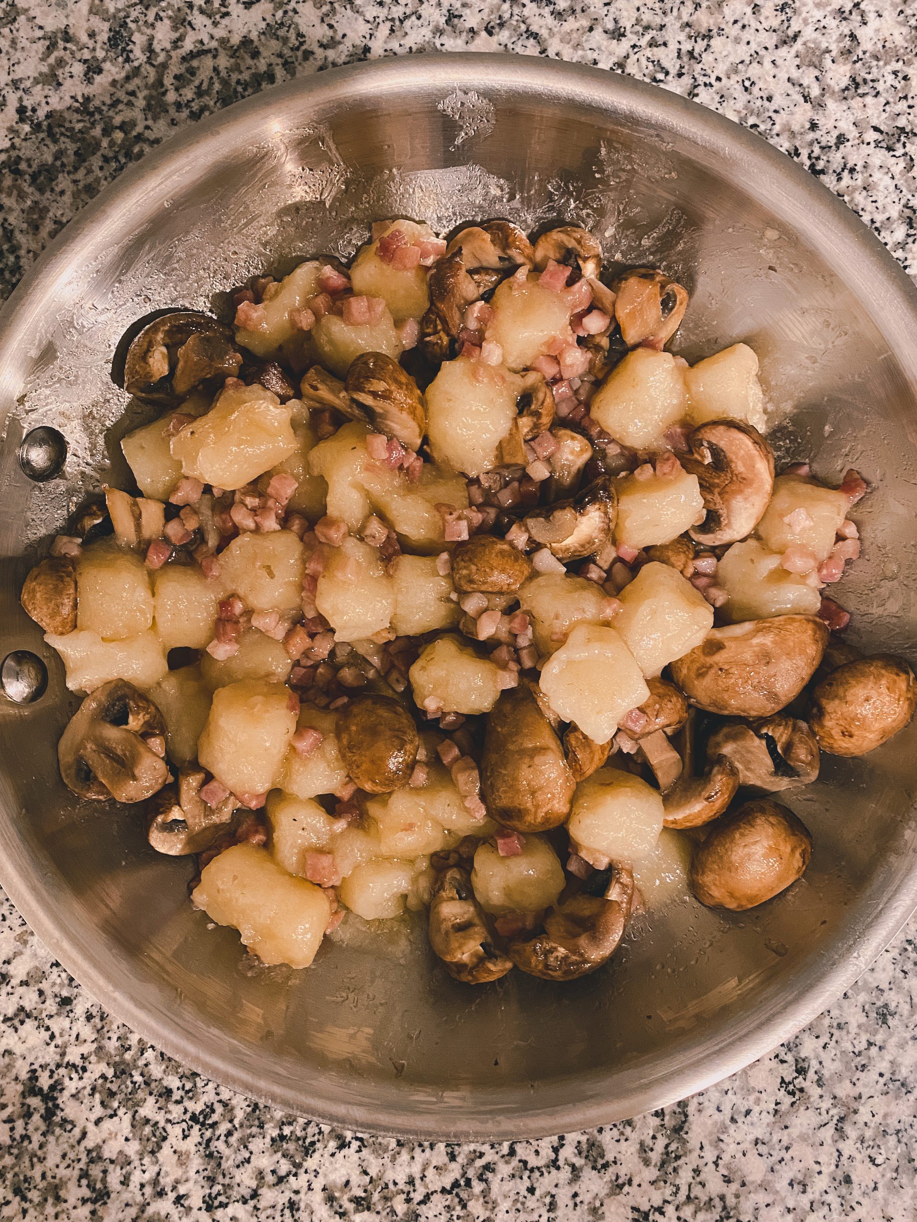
> Guess how far the whole brown mushroom at (750, 857) is from the lens.
30.0 centimetres
> Based on this photo, what's the distance between the white gnocchi piece at (264, 904) and the browned mushroom slice at (579, 932)?
8.7 centimetres
> please estimate depth for the mushroom at (752, 665)
30.5 centimetres
> From this vantage point, how far off is the point at (293, 110)?
29.2 centimetres
